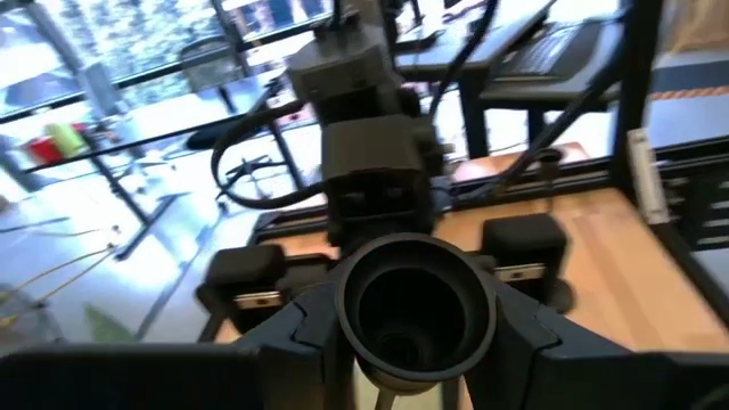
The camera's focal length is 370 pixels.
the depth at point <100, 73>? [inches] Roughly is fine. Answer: 131 inches
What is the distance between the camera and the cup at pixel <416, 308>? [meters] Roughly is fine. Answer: 0.10 meters
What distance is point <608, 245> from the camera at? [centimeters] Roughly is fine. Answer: 58 centimeters
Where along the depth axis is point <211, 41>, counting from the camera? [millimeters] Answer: 2818 millimeters
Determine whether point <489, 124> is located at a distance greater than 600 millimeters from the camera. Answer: yes
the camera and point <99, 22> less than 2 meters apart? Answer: no
